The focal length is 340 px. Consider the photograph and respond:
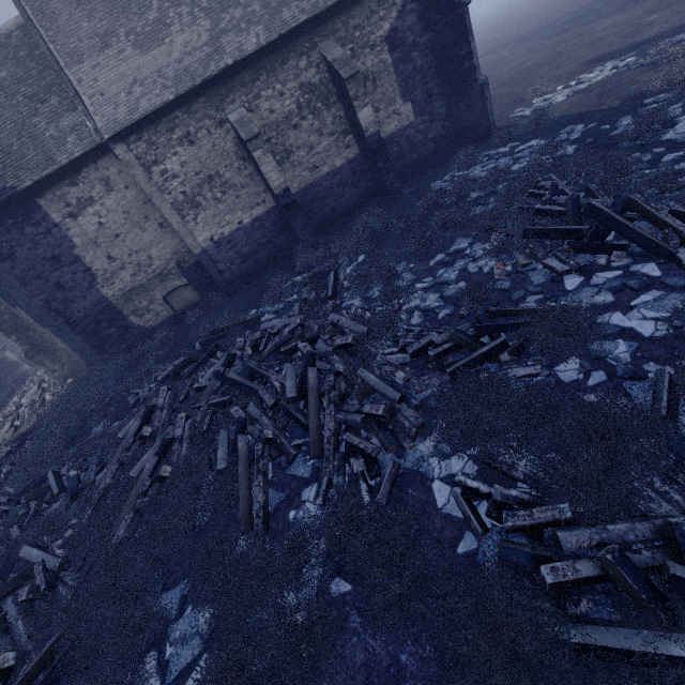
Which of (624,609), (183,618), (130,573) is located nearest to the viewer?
(624,609)

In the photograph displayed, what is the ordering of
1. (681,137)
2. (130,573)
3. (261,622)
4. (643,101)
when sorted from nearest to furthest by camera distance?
(261,622) < (130,573) < (681,137) < (643,101)

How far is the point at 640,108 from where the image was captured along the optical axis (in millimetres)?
10609

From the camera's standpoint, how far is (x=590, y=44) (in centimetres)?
1997

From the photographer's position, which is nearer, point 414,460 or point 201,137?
point 414,460

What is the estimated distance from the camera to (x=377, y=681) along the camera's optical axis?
3520mm

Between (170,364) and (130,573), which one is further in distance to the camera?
(170,364)

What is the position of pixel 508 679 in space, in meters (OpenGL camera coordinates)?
(1.42, -2.87, -2.92)

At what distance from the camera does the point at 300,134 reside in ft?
45.4

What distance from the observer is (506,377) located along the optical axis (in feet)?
17.3

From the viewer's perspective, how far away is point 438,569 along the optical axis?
4.00 m

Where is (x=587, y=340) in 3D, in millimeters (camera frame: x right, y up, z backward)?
(3545, 23, -4965)

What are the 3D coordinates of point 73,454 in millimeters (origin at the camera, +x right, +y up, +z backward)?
(-8050, -3345, -10242)

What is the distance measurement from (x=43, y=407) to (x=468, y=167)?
21.1 m

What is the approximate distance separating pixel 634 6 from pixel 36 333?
39.7m

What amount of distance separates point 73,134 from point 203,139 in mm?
4362

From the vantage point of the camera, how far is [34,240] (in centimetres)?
1297

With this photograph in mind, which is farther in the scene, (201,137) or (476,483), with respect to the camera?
(201,137)

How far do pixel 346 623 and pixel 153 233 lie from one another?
15.1 meters

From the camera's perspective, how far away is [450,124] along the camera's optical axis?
15.6 meters

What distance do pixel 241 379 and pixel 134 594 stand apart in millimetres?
4306

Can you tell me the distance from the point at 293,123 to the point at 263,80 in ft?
5.49

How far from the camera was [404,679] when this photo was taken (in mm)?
3439
